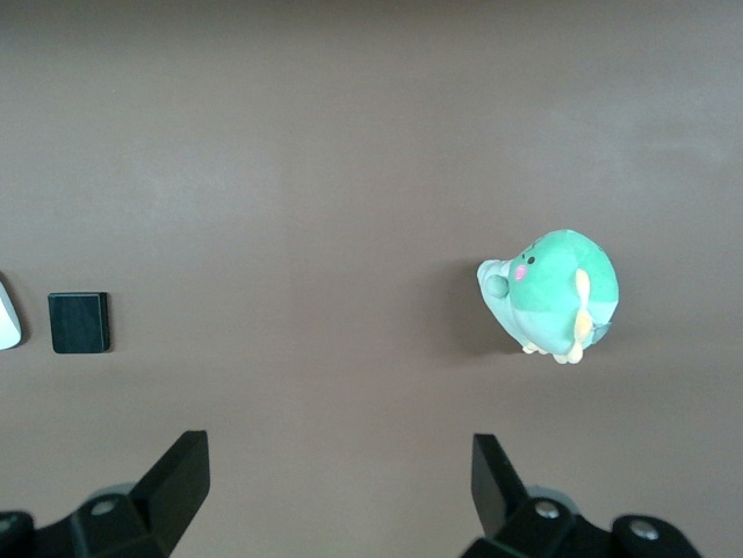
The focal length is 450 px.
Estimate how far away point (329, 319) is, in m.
0.62
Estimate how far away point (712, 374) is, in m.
0.61
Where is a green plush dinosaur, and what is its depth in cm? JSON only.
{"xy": [553, 295], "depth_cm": 42.8}
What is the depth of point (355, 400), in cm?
62.7
